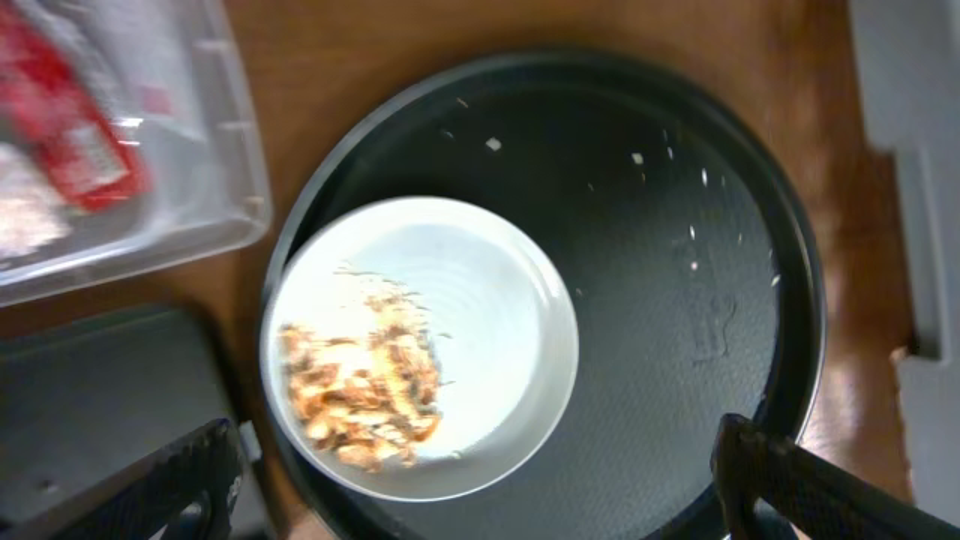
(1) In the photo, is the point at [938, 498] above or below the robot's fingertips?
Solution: below
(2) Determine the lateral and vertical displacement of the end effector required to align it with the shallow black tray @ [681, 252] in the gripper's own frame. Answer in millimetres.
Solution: right 134 mm, then down 60 mm
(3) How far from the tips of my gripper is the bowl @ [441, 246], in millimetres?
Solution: ~216 mm
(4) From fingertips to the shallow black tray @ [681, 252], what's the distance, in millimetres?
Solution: ~271 mm
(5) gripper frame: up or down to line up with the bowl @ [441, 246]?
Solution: down
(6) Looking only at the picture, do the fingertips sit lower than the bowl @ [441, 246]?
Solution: yes
